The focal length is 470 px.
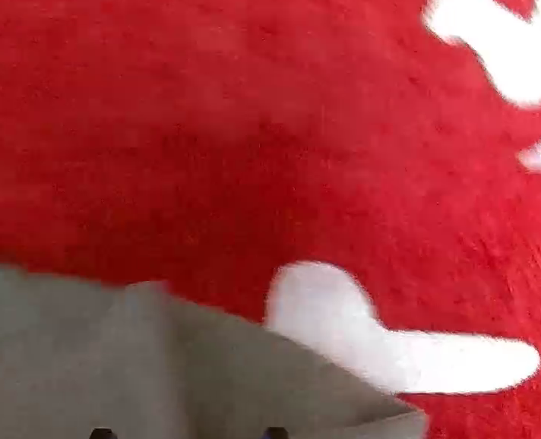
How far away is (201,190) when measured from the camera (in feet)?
0.648

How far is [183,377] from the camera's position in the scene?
16.1cm

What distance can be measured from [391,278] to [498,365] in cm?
5.7

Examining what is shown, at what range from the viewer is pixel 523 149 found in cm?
20.2

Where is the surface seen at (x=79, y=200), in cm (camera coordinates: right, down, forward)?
(-8.3, -1.0, 19.6)

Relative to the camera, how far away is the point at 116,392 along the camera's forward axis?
0.158 m

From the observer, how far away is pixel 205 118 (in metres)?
0.205

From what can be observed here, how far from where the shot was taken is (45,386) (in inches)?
6.32

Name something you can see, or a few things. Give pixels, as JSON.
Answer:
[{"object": "red cloth", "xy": [121, 34]}]

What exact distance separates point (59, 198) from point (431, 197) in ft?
0.535

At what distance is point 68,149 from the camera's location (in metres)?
0.202

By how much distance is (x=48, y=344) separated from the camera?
170 mm

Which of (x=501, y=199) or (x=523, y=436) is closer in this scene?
(x=523, y=436)

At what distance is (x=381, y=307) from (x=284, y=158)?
7.3 centimetres

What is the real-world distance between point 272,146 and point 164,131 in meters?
0.048

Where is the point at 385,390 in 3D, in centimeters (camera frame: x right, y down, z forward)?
(4.4, 6.0, 16.1)
